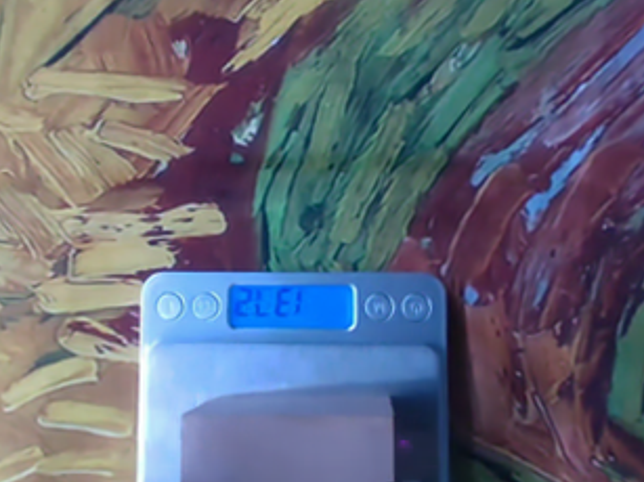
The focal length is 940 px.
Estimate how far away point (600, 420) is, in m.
0.316
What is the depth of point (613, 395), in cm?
31.6
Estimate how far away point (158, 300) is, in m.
0.322
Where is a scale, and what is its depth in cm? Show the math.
Position in the image: (246, 332)
Edge pixels: (141, 383), (445, 383)
Size in pixels = 445 - 141 = 304 px
Physical size ≈ 10.1 cm
Distance = focal length * physical size / size in pixels = 940 * 10.1 / 304 = 31.2 cm
